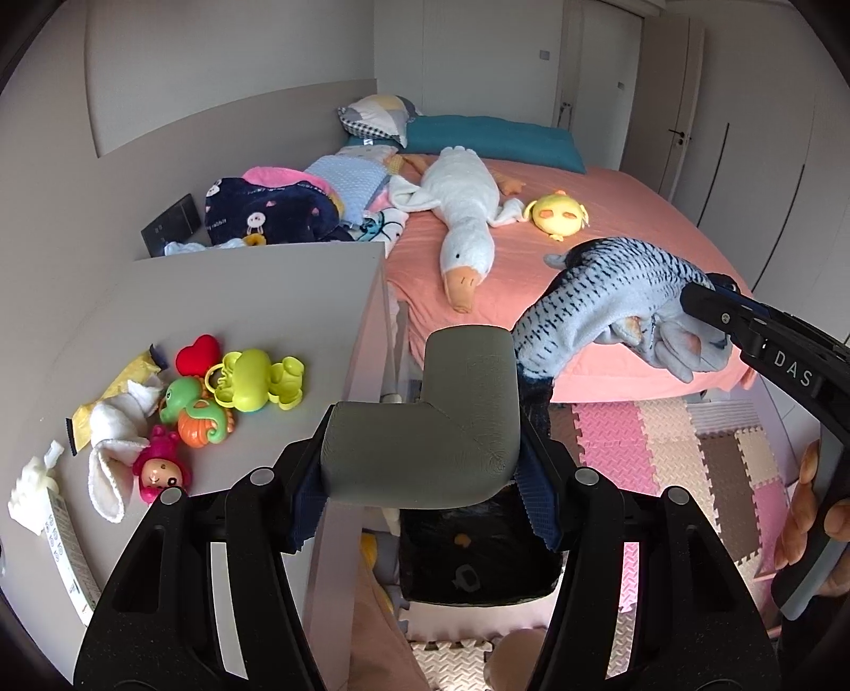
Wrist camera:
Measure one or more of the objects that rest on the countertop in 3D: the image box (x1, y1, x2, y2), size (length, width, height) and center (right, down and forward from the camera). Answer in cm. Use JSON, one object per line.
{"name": "green seahorse toy", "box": [160, 376, 234, 448], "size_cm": [6.6, 4.5, 2.9], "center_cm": [-17.5, 5.7, 20.4]}
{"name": "yellow-green plastic toy", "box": [205, 349, 305, 412], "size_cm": [8.3, 5.1, 3.4], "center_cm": [-13.5, 3.0, 22.6]}

